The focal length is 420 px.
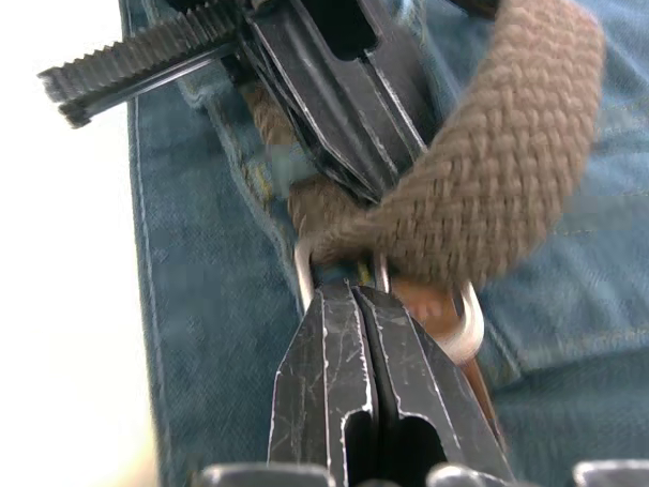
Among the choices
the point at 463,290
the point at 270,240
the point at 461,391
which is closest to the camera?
the point at 461,391

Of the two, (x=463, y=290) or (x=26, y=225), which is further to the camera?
(x=26, y=225)

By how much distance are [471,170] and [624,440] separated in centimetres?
7.5

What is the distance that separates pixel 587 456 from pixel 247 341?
85 mm

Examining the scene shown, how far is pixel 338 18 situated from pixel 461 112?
43mm

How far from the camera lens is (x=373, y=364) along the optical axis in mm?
67

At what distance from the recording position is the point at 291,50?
10.0cm

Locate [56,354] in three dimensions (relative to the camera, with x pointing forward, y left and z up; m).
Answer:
(0.109, 0.070, -0.029)

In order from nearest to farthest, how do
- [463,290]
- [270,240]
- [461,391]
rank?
[461,391] < [463,290] < [270,240]

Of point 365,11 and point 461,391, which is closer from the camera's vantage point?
point 461,391

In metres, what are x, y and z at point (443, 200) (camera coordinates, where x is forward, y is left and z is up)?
(0.085, -0.024, 0.009)

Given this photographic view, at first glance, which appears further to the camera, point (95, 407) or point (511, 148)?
point (95, 407)

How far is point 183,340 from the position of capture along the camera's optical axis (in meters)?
0.107

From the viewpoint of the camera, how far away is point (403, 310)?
0.266 ft

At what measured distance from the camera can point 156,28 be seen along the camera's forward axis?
9.9 centimetres

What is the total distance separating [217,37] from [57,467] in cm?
10.9

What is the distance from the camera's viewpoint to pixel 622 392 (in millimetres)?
102

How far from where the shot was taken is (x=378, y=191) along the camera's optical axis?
9.7 centimetres

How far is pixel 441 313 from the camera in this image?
0.097 metres

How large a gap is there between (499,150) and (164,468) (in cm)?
10.0

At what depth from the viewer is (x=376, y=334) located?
72 millimetres

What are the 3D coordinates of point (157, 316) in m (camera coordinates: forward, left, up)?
(0.110, 0.044, -0.019)

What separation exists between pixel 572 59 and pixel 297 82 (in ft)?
0.194
